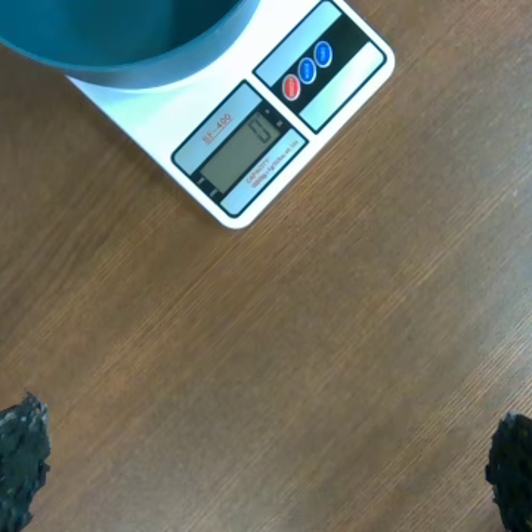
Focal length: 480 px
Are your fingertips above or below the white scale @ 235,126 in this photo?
Below

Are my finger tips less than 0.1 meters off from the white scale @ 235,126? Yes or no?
No

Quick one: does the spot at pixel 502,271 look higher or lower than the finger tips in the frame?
Higher

